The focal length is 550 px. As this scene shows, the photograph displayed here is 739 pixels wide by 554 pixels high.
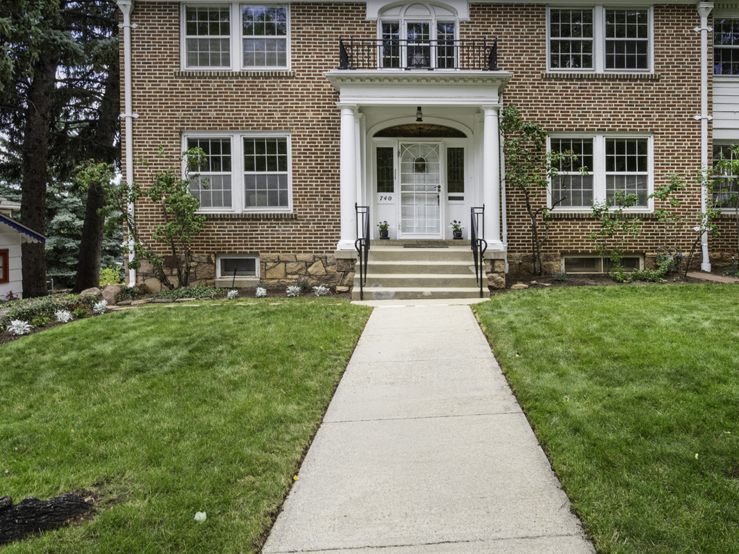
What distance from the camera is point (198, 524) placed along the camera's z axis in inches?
113

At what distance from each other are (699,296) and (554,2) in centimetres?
655

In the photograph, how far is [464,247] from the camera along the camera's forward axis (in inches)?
413

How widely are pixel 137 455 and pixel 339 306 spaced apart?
4693mm

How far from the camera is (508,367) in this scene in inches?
203

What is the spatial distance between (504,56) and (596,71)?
192 centimetres

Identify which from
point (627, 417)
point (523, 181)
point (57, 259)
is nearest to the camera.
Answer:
point (627, 417)

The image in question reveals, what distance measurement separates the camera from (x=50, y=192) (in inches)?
810

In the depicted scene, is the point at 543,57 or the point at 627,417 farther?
the point at 543,57

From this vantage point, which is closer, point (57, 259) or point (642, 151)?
point (642, 151)

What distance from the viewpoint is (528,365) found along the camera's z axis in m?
5.09

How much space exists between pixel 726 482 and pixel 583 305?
187 inches

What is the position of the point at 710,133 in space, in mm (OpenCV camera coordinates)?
(7052, -2962, 10473)

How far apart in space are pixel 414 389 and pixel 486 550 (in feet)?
7.84

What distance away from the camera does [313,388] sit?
16.3ft

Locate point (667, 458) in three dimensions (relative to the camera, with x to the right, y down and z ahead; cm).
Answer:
(176, 107, 311)

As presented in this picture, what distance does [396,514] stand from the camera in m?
2.95

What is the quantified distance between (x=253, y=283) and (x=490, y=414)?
7.75 meters

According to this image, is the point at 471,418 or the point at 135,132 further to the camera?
the point at 135,132

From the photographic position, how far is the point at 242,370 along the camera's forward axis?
552 centimetres

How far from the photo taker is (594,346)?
214 inches

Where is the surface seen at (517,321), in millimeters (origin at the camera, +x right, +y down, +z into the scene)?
(1862, 543, 6710)

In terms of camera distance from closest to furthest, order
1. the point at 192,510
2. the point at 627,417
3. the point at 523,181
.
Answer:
1. the point at 192,510
2. the point at 627,417
3. the point at 523,181
